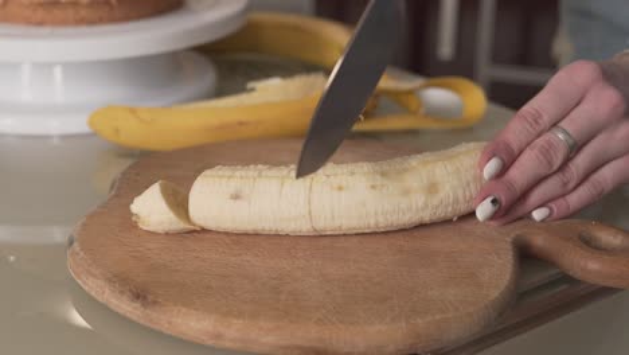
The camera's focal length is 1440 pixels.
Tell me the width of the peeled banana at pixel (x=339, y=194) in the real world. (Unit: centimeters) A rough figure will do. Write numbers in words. three centimetres
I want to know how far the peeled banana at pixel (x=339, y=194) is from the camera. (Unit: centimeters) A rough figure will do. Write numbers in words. sixty-seven centimetres
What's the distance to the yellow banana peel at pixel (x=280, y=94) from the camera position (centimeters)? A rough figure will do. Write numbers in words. eighty-two centimetres
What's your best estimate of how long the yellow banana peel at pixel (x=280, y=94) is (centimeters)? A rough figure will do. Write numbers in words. twenty-two centimetres
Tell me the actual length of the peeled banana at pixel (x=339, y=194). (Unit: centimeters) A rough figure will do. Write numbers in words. sixteen centimetres
